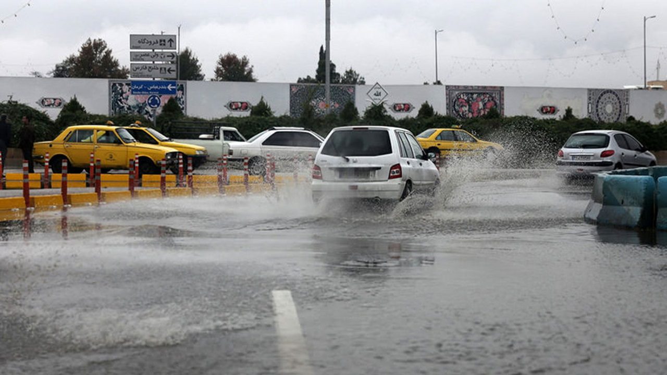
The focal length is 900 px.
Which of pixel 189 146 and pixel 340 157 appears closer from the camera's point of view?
pixel 340 157

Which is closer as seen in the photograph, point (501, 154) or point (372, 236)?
point (372, 236)

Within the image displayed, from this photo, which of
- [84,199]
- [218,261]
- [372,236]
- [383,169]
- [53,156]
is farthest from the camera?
[53,156]

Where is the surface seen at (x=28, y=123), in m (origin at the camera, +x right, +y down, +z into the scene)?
(-9.07, -1.90, 26.73)

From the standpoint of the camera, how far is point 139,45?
32.6 metres

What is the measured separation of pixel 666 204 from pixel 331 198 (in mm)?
5276

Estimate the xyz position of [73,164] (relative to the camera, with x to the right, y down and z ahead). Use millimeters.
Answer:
(-7702, -686, 26562)

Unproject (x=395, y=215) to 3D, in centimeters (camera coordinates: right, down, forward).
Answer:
(102, 47, 1473)

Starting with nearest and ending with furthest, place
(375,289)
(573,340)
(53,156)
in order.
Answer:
(573,340), (375,289), (53,156)

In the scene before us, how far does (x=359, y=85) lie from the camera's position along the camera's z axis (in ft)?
189

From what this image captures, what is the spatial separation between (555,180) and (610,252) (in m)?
16.9

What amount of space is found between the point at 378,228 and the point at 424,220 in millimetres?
1563

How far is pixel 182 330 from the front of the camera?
237 inches

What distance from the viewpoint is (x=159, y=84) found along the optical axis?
30.9m

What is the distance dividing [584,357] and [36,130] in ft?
115

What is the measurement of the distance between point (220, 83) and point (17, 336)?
49.4 meters

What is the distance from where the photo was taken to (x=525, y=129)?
46094mm

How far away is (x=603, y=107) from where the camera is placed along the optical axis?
60500 millimetres

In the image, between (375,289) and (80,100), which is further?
(80,100)

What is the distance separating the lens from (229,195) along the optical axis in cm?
2103

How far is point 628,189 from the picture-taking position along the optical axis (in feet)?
43.6

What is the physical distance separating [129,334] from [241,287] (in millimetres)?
1839

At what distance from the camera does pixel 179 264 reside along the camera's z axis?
29.5ft
